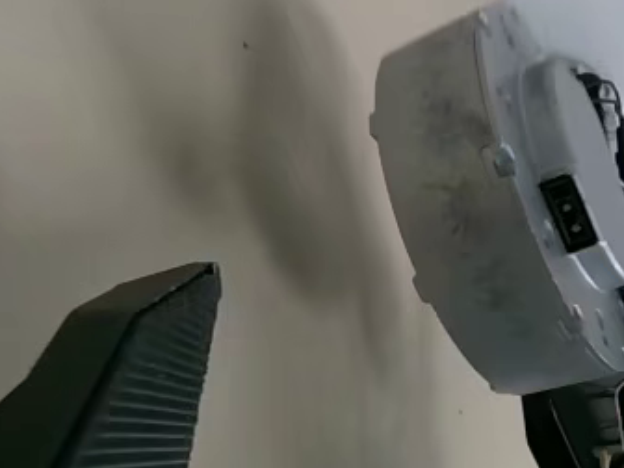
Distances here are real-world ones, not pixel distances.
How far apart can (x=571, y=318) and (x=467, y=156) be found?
0.113ft

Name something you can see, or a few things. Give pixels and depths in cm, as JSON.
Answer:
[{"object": "housing", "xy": [481, 205], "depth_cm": 12.8}]

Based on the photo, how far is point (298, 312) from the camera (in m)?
0.188

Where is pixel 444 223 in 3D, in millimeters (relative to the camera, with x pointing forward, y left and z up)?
(134, -25, 2)

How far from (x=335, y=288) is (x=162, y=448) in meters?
0.134

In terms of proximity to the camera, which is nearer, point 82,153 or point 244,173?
point 82,153

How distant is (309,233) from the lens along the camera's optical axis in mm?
202

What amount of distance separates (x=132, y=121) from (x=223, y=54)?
0.039 meters

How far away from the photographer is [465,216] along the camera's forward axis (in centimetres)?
13.0

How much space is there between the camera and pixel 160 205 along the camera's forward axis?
0.147 meters

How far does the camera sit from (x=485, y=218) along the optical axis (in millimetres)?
127

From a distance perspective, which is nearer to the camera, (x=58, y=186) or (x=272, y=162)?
(x=58, y=186)

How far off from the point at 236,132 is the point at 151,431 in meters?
0.105

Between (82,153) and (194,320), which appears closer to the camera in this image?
(194,320)

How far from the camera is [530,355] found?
135 mm

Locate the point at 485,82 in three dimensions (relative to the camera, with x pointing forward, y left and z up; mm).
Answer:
(130, -31, 27)

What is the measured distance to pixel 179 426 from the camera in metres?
0.088

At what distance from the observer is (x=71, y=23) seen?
135mm
